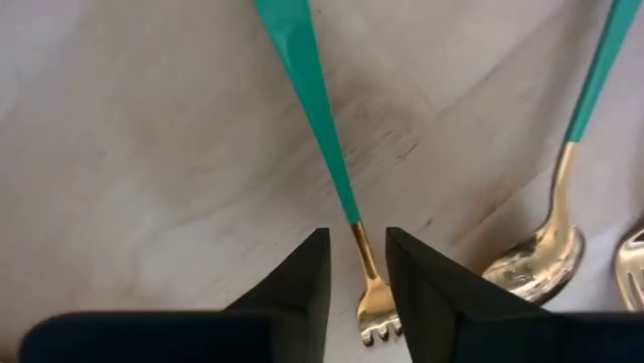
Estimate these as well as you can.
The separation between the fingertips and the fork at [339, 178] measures twenty-one millimetres.
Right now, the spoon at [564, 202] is eighty-five millimetres from the gripper tips.
